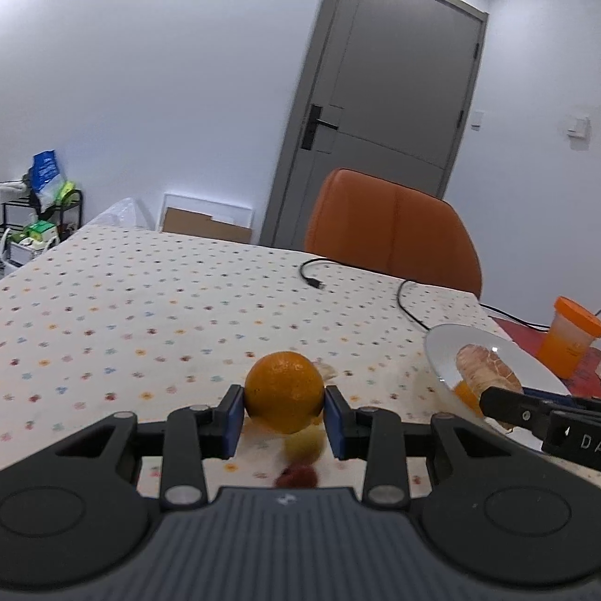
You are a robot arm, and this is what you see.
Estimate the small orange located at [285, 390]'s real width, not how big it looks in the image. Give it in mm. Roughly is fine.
34 mm

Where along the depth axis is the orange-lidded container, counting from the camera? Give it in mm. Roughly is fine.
379 mm

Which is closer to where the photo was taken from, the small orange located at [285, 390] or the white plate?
The small orange

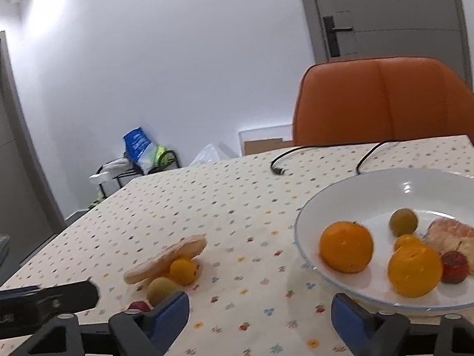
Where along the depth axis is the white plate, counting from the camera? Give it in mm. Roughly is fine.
295 mm

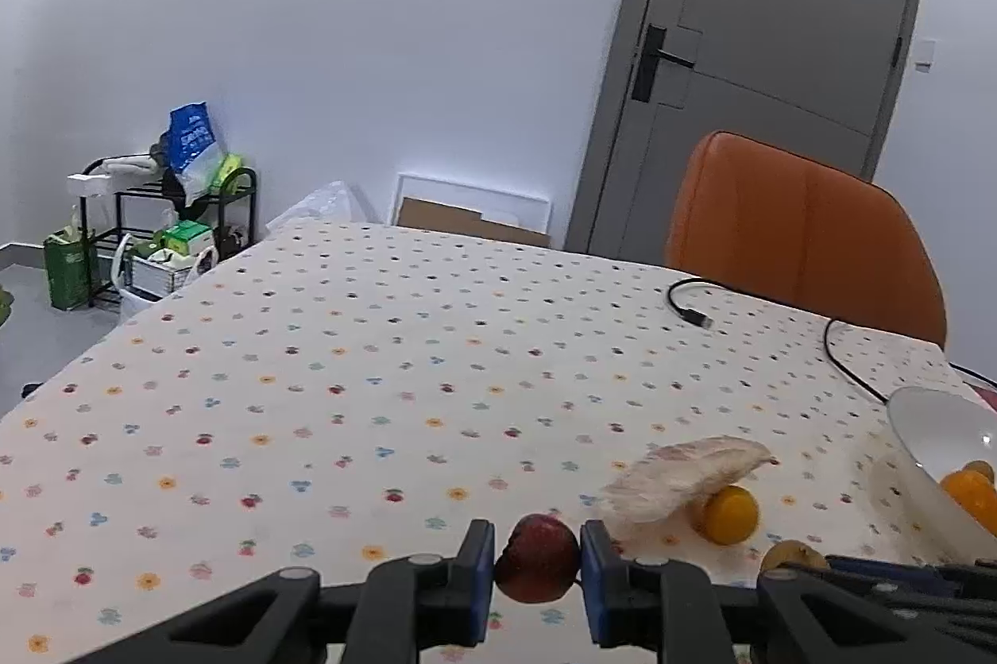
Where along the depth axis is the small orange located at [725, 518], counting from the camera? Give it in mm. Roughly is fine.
227 mm

